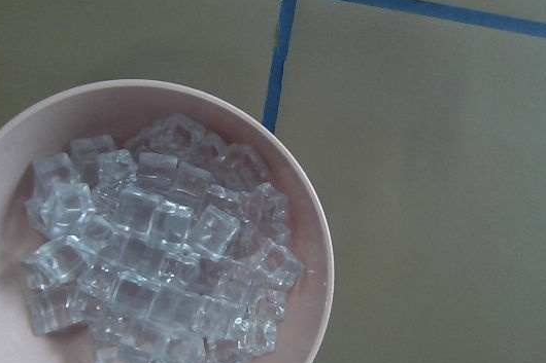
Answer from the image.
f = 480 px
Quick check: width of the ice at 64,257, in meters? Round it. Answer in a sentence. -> A grasp on the ice at 64,257 requires a jaw opening of about 0.03 metres.
